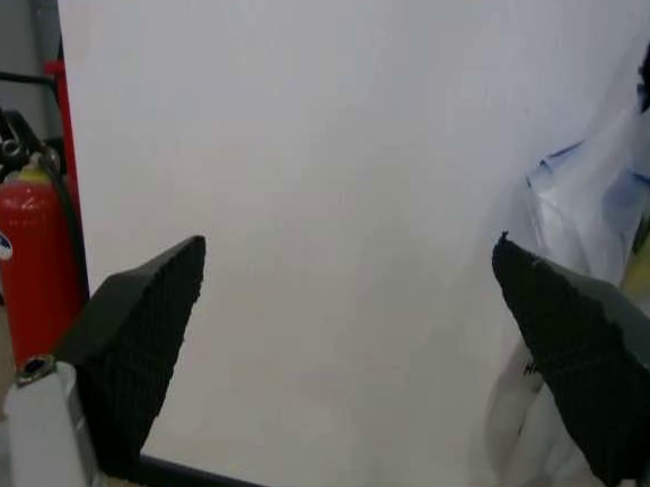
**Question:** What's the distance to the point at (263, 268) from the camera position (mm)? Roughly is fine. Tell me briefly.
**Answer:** 552 mm.

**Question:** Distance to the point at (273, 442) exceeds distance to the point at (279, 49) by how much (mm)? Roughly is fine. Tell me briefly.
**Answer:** The point at (273, 442) is farther by 128 mm.

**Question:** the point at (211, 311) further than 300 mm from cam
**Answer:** Yep.

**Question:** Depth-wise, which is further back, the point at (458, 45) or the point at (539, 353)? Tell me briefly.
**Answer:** The point at (458, 45), it's more distant.

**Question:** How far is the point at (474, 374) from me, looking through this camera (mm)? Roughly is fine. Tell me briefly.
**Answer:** Maybe 532 mm.

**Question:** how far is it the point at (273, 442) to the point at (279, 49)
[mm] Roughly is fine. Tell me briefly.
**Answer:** 464 mm or so.

